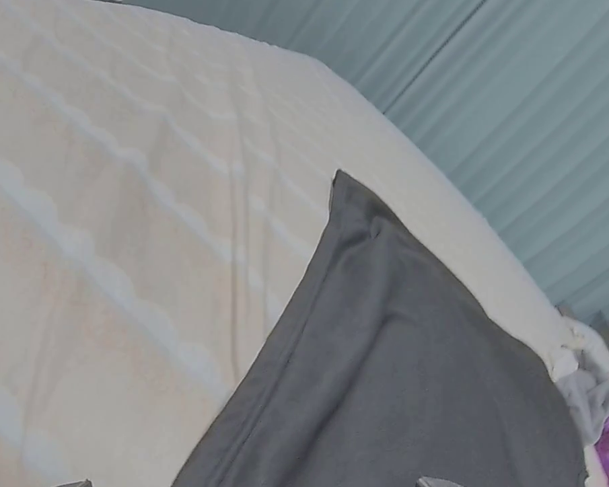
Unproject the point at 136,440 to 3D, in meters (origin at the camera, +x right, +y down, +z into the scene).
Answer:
(-0.064, 0.074, 0.111)

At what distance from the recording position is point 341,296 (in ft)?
0.859

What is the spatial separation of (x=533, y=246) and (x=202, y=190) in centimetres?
181.3

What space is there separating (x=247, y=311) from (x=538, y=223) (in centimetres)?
179.9

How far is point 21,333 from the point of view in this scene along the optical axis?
108mm

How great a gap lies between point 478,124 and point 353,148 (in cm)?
120.3

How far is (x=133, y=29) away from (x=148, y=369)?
47.7 cm

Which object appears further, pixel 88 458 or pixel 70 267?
pixel 70 267

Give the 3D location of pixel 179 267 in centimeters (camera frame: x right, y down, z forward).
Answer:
(-6.8, 1.2, 18.3)

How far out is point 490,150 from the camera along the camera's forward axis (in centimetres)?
153.6

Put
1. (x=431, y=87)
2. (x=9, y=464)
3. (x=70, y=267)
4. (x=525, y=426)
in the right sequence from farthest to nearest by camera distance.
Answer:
(x=431, y=87)
(x=525, y=426)
(x=70, y=267)
(x=9, y=464)

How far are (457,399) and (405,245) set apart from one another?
19.4 centimetres

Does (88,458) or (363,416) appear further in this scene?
(363,416)

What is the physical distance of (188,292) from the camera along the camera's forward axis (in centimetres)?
17.6

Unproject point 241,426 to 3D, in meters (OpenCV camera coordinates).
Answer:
(-0.027, 0.081, 0.141)

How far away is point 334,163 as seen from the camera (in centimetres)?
48.4

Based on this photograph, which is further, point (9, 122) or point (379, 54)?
point (379, 54)

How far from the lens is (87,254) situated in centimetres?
14.9

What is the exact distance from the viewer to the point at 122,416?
114 millimetres

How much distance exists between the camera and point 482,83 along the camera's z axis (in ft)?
4.795

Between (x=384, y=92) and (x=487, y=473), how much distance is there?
1645 millimetres

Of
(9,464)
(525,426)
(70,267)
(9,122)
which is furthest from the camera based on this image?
(525,426)

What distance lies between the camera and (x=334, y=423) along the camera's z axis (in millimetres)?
174
